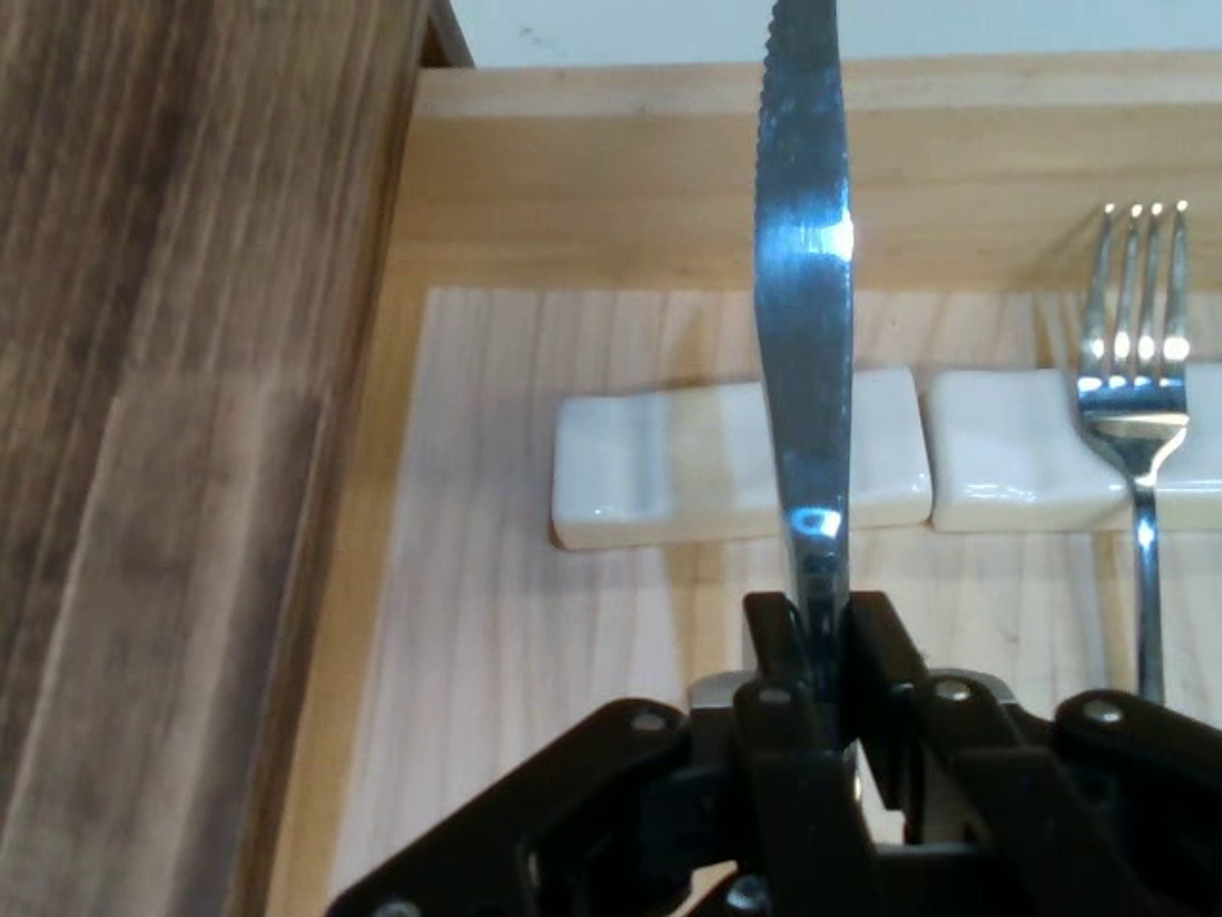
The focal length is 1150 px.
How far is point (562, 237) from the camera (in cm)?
34.6
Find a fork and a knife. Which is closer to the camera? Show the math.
Fork: pixel (1131, 377), depth ≈ 30.5 cm
Knife: pixel (804, 220), depth ≈ 15.7 cm
Depths: 15.7 < 30.5
Answer: knife
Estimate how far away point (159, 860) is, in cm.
21.6
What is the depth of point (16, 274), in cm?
27.3
